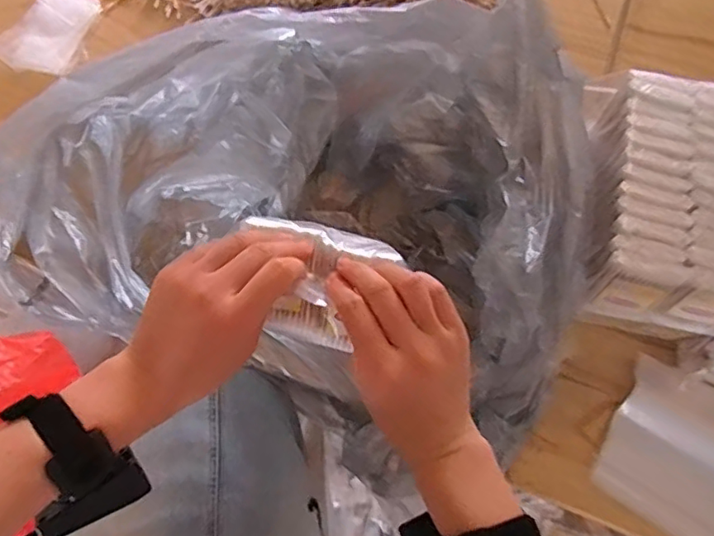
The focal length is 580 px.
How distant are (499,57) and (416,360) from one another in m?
0.32

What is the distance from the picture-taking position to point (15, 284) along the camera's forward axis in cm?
55.2

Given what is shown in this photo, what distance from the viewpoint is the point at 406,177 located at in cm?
65.6

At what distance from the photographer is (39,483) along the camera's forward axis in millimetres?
298

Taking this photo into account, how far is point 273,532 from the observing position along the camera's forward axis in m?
0.50

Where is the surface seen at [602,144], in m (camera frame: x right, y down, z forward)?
(0.214, -0.109, 0.545)

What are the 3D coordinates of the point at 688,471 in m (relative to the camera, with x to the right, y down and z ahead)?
(0.287, 0.179, 0.546)

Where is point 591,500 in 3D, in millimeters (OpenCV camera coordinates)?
(204, 206, 540)

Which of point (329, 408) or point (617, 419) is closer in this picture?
point (617, 419)

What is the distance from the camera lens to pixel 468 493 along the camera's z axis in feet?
1.18

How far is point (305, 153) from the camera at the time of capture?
561 millimetres

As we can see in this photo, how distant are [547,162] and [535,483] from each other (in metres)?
0.29

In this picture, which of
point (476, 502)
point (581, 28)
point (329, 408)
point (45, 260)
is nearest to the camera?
point (476, 502)

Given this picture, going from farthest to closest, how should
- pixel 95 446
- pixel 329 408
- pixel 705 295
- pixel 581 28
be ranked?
pixel 581 28 > pixel 329 408 > pixel 705 295 > pixel 95 446

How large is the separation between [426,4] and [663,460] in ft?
1.52

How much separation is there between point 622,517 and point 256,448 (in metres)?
0.33

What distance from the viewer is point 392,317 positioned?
34.8 cm

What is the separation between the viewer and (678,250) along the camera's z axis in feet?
1.61

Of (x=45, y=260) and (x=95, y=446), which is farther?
(x=45, y=260)

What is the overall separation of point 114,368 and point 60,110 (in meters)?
0.32

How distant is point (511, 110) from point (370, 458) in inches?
12.98

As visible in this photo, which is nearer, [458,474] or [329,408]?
[458,474]

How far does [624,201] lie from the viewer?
49.9cm
